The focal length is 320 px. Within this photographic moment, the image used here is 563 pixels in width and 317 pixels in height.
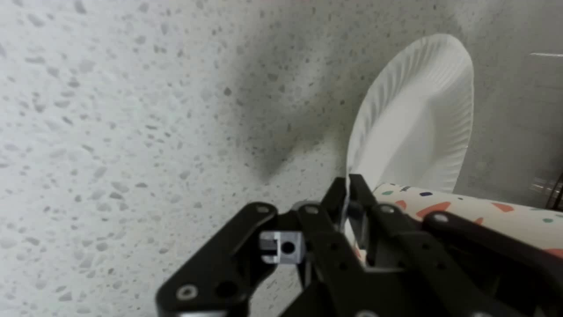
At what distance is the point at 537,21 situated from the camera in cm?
36.2

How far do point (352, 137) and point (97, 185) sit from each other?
0.422ft

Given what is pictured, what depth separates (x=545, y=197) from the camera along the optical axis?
981 millimetres

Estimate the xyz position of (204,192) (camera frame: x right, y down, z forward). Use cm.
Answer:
(-3.4, 1.4, 13.9)

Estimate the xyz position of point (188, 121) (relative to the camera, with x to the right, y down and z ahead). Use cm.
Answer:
(-3.7, -1.5, 12.3)

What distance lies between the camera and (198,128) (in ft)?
0.417

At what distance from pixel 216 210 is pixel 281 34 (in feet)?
0.272

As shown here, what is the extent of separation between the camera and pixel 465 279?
8.1 centimetres

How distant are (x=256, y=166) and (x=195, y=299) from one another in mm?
83

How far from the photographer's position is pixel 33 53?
87 millimetres

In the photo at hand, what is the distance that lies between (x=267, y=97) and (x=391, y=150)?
0.125 metres

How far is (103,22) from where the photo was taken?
0.095 metres

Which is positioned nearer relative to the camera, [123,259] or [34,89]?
[34,89]

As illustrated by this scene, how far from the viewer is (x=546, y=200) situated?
0.985 m

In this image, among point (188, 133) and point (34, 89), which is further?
point (188, 133)

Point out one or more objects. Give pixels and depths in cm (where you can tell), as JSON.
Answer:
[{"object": "cup", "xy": [488, 215]}, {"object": "plate", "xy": [409, 119], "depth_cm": 23.6}]

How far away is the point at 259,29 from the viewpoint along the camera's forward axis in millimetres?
130

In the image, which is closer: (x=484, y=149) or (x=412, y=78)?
(x=412, y=78)
